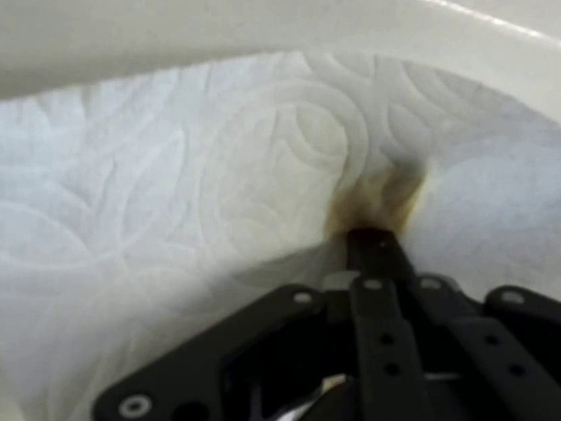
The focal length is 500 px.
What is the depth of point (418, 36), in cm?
12.7
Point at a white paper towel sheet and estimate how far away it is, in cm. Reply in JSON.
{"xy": [127, 194], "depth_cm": 13.4}
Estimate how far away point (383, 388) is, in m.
0.082
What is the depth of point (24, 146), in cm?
12.5
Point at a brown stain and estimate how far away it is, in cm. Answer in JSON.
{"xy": [376, 202], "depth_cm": 15.1}
